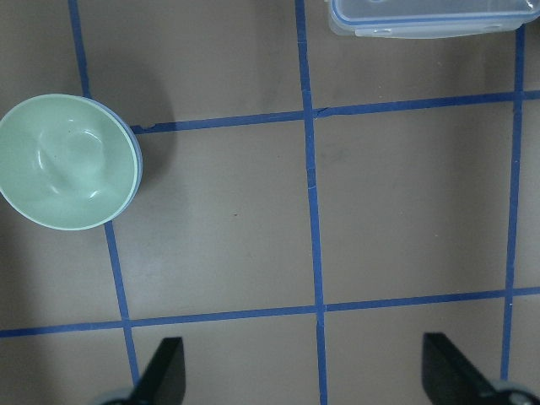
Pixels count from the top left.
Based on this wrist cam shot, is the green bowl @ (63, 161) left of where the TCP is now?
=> Yep.
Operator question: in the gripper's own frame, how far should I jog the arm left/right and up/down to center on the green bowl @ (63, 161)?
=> Left by 24.6cm; up by 7.2cm.
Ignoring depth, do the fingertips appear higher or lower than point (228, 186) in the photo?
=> Lower.
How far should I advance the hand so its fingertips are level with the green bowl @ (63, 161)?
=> 28.9cm.
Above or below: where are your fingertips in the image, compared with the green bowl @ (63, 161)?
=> Below.
